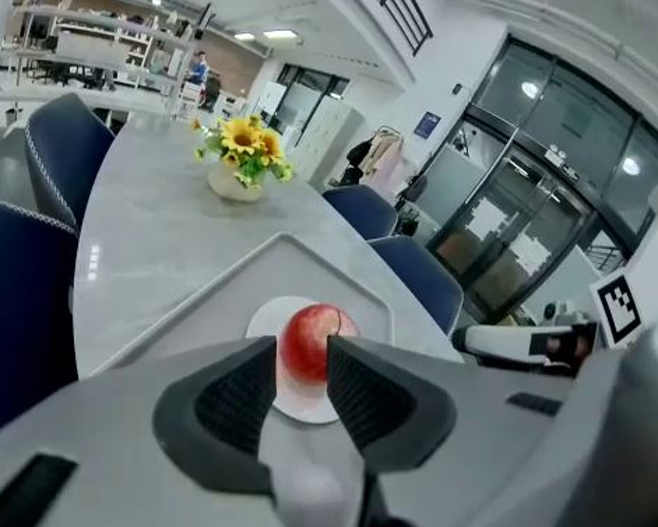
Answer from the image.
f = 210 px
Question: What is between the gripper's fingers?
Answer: A red apple is between the gripper's fingers.

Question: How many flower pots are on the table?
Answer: Just one.

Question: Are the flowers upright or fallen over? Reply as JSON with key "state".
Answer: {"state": "upright"}

Question: I'm trying to figure out if pixel (344, 207) or pixel (457, 158) is closer to the camera. Which?
Answer: Pixel (344, 207)

Question: How far is the apple at (312, 340) from me, looking through this camera?
Answer: 18.7 centimeters

Question: how far away is pixel (288, 373) from the camera in this shot
Answer: 20.3 centimeters

